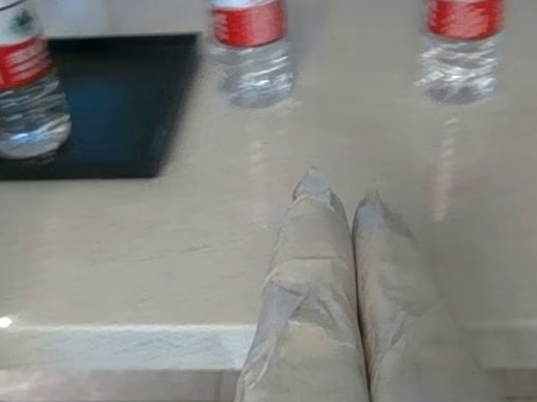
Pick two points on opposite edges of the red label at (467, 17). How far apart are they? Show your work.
True size ≈ 6.0 cm
Opposite edges: (427, 18), (504, 17)
Size in the image = √((504 - 427)² + (18 - 17)²) = 77 px
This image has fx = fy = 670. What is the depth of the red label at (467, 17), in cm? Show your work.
Distance = focal length × true size / size in the image = 670 × 6.0 / 77 = 52.2 cm
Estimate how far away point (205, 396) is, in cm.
140.3
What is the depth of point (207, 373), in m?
1.446
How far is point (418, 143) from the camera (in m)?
0.533
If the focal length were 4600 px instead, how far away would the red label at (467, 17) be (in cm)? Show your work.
Distance = focal length × true size / size in the image = 4600 × 6.0 / 77 = 358.4 cm
